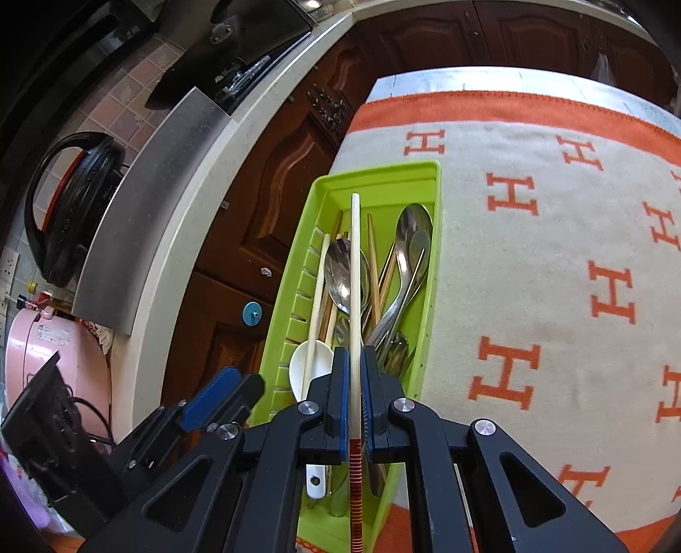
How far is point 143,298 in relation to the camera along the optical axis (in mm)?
239

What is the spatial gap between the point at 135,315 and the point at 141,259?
7.0 centimetres

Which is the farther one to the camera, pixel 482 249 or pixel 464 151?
pixel 464 151

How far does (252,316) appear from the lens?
0.372 metres

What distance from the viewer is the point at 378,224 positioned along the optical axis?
0.234m

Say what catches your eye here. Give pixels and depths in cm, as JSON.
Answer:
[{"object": "blanket", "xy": [532, 255], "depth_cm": 16.4}, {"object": "long green tray", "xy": [430, 272], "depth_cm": 15.1}]

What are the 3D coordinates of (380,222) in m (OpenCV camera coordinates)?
(0.026, -0.065, 0.234)

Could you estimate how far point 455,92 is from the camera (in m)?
0.253

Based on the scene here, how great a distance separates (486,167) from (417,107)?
0.148 m

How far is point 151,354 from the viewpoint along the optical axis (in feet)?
0.720

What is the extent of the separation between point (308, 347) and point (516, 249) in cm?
18.1

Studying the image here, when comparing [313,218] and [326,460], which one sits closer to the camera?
[326,460]

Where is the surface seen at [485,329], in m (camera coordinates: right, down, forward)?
(0.095, 0.026, 0.167)

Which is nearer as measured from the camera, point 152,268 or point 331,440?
point 331,440

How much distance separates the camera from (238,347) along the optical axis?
365 mm

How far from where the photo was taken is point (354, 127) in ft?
1.019

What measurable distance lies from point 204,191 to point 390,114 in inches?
10.22

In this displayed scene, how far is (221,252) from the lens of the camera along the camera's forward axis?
0.318 meters
